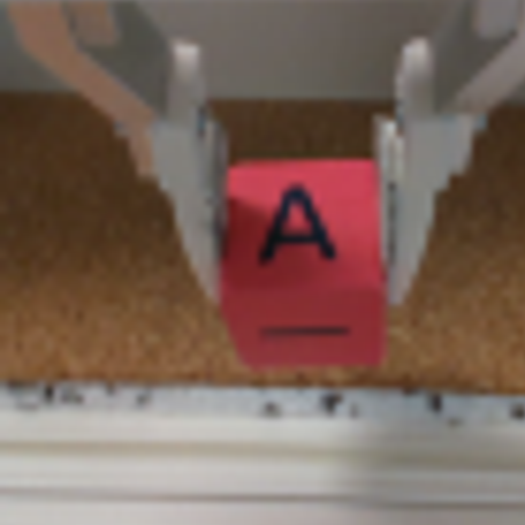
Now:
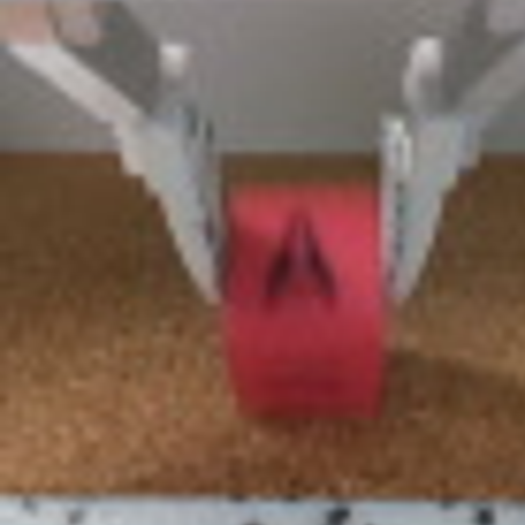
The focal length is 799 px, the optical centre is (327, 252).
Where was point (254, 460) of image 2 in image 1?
[271, 360]
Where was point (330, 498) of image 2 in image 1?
[327, 387]
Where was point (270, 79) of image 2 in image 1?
[276, 32]
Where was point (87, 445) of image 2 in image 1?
[147, 347]
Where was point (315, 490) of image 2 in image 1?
[316, 382]
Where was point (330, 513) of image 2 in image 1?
[327, 398]
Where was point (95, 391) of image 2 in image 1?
[148, 308]
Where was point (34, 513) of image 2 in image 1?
[114, 394]
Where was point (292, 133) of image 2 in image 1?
[296, 81]
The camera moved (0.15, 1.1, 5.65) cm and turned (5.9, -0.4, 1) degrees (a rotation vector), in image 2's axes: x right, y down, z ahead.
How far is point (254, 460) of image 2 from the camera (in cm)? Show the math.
In image 1: (271, 360)
Lens distortion: small
With the camera's turn undone = (271, 360) rotated by (-5.9, 0.4, -1) degrees = (278, 446)
Shift in x = 278 - 254 = 24 px
Pixels from centre = 278 - 327 = -49 px
Depth = (focal length * move right - pixels from centre * move ahead) / shift = (799 * 0.15 - (-49) * 5.65) / 24 = (119.85 - (-276.85)) / 24 = 396.7 / 24 = 16.5 cm
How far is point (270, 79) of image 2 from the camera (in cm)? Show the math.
In image 1: (276, 32)
Lens distortion: small
With the camera's turn undone = (276, 32) rotated by (-5.9, 0.4, -1) degrees = (280, 119)
Shift in y = 119 - 79 = 40 px
Pixels from centre = 119 - 252 = -133 px
Depth = (focal length * move down - pixels from centre * move ahead) / shift = (799 * 1.1 - (-133) * 5.65) / 40 = (878.9 - (-751.45)) / 40 = 1630.35 / 40 = 40.8 cm
